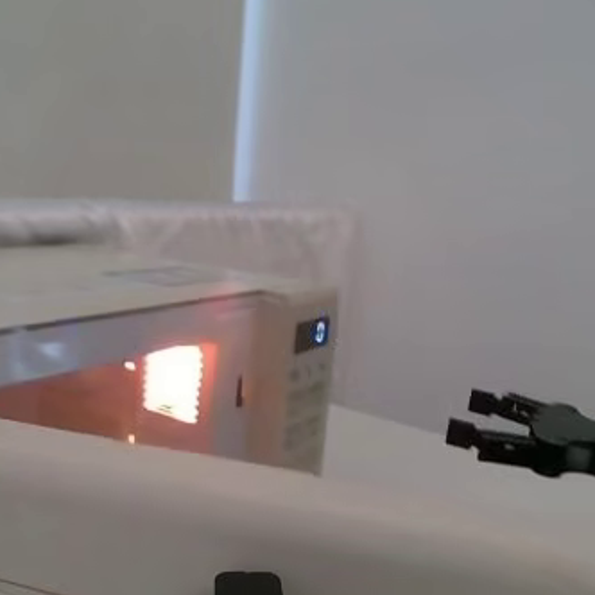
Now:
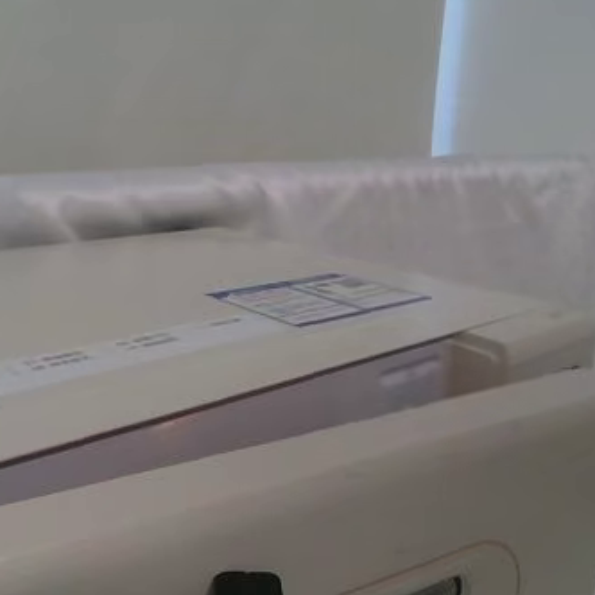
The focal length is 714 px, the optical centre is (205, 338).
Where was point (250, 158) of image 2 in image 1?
[96, 198]
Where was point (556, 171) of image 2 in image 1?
[325, 217]
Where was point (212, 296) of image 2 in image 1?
[106, 275]
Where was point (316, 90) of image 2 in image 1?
[146, 148]
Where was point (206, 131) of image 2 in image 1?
[64, 175]
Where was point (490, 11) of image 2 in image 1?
[273, 96]
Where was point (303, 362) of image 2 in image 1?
[177, 298]
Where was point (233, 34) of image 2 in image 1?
[85, 101]
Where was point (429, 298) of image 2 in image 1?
[242, 278]
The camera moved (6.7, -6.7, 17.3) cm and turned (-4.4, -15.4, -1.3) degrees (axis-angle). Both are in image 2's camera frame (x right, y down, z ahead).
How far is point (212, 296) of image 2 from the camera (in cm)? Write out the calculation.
Match in image 1: (106, 275)
Lens distortion: small
Corrected for the turn = (106, 275) rotated by (4.4, 15.4, 1.3) degrees = (301, 219)
Disparity in x = 301 - 212 = 89 px
Pixels from centre = 301 - 205 = 96 px
Depth = (focal length * move right - pixels from centre * move ahead) / disparity = (714 * 6.7 - 96 * 17.3) / 89 = (4783.8 - 1660.8) / 89 = 3123 / 89 = 35.1 cm
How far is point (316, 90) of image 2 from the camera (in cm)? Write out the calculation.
Match in image 1: (146, 148)
Lens distortion: small
Corrected for the turn = (146, 148) rotated by (4.4, 15.4, 1.3) degrees = (346, 85)
Disparity in x = 346 - 316 = 30 px
Pixels from centre = 346 - 205 = 141 px
Depth = (focal length * move right - pixels from centre * move ahead) / disparity = (714 * 6.7 - 141 * 17.3) / 30 = (4783.8 - 2439.3) / 30 = 2344.5 / 30 = 78.2 cm
